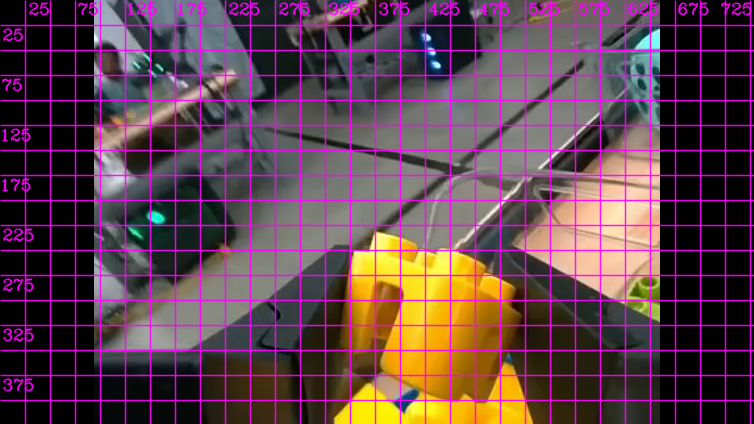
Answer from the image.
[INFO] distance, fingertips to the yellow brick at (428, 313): 34 millimetres
